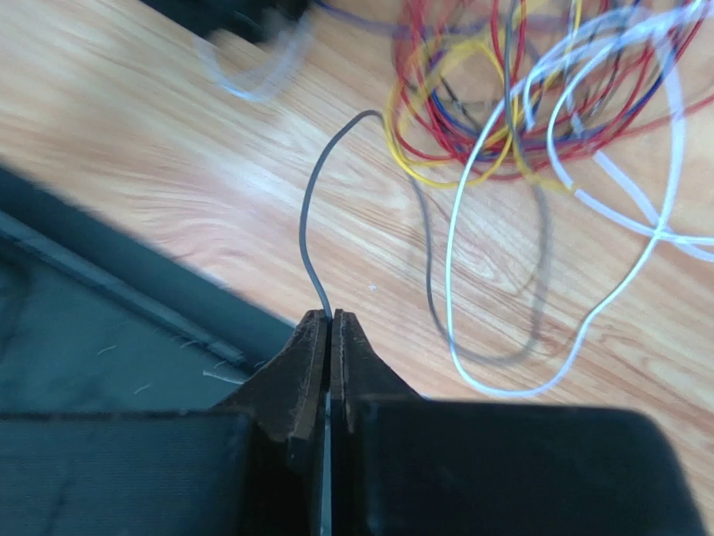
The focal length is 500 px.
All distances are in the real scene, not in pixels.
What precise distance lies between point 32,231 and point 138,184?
0.066 meters

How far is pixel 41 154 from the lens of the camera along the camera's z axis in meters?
0.238

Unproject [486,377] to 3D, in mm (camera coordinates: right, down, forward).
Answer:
(66, 56, 259)

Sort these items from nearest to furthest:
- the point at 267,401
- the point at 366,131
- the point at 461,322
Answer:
the point at 267,401
the point at 366,131
the point at 461,322

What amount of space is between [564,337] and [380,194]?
117 mm

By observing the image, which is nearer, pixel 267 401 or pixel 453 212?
pixel 267 401

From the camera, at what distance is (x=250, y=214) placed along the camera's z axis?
243mm

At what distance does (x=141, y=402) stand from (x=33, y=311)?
7.5 centimetres

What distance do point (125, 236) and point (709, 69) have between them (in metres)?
0.281

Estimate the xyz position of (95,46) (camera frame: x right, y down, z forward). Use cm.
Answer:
(-12.4, -10.5, 22.5)

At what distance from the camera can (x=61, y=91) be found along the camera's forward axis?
23.0cm

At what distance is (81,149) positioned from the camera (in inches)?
9.31

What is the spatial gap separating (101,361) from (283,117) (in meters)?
0.160

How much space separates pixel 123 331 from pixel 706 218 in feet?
0.952

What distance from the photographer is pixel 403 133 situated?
23.2 centimetres

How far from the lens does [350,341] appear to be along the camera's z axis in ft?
0.377

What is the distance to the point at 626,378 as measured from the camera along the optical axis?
25.7 cm

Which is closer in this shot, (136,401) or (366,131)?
(366,131)

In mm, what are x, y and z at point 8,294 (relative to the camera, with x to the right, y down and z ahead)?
(-182, 14, 246)

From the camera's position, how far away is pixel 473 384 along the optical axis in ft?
0.855

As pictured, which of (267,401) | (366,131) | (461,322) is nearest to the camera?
(267,401)

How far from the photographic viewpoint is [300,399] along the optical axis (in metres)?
0.082

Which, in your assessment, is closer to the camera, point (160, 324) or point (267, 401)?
point (267, 401)
